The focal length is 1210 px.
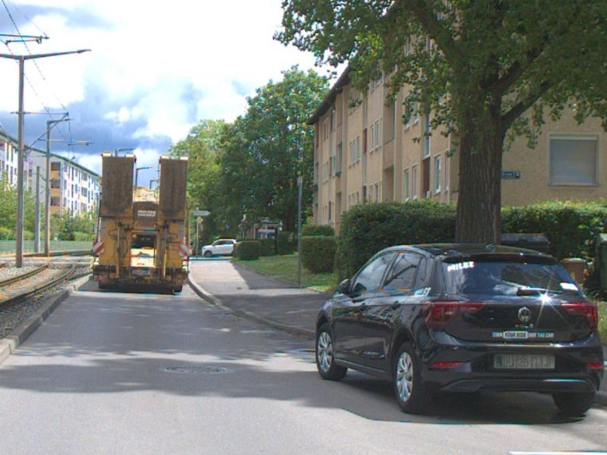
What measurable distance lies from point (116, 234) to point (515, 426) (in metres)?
22.2

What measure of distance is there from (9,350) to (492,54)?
36.2 feet

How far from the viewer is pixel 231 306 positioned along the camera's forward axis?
26.6 m

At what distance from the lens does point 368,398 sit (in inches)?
465

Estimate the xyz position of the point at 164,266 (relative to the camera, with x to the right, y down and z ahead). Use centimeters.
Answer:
(-363, 98, 3153)

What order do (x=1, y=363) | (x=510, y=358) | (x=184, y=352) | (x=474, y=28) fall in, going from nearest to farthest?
1. (x=510, y=358)
2. (x=1, y=363)
3. (x=184, y=352)
4. (x=474, y=28)

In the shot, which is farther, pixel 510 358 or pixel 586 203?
pixel 586 203

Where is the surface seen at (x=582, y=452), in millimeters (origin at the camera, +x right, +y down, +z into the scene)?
(2004, 1551, 9099)

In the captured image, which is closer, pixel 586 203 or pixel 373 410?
pixel 373 410

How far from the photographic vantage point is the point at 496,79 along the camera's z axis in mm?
25084

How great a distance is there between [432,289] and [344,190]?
58.9m

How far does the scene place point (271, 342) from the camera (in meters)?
18.2

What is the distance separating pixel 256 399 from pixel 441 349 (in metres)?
1.89

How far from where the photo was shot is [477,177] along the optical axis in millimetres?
24828

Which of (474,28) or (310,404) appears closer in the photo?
(310,404)

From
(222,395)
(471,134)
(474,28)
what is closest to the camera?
(222,395)

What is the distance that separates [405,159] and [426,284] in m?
38.5

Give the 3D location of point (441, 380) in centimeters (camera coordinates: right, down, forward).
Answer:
(114, 122, 1036)

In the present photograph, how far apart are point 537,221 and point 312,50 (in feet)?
24.1

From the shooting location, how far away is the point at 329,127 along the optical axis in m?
80.2

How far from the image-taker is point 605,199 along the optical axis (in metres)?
29.8

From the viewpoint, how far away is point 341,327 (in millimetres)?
13134

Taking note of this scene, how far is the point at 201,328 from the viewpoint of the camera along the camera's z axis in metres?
20.7
